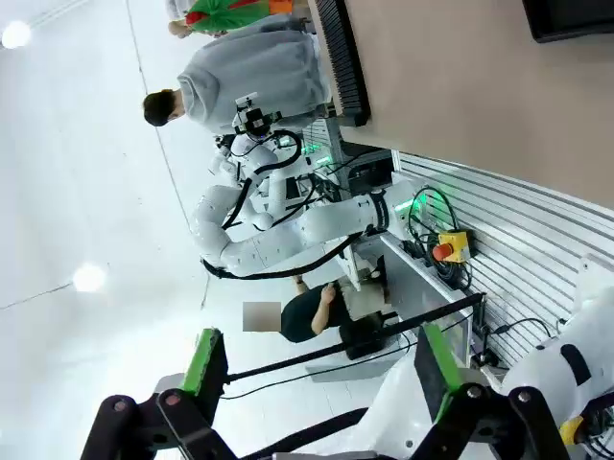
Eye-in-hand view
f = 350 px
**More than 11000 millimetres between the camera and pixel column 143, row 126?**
no

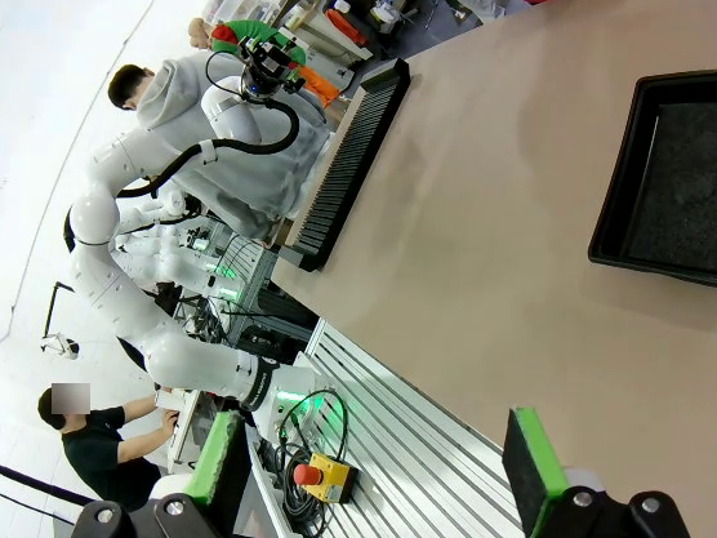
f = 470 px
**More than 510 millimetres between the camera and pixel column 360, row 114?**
yes

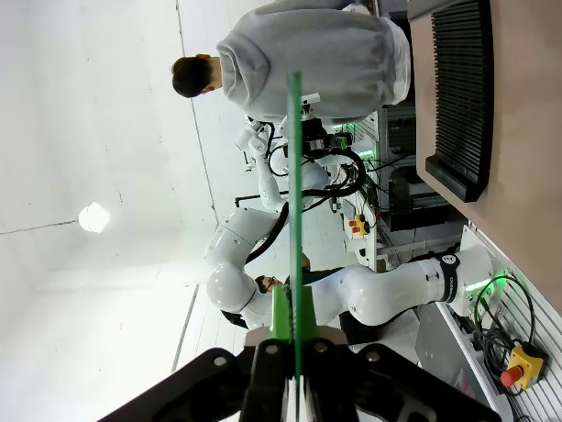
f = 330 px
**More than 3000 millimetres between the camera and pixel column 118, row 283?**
yes

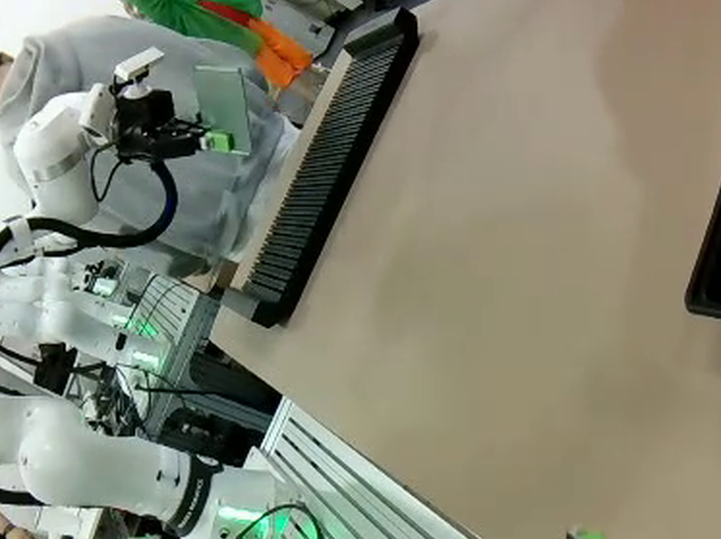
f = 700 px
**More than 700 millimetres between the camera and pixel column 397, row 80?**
yes

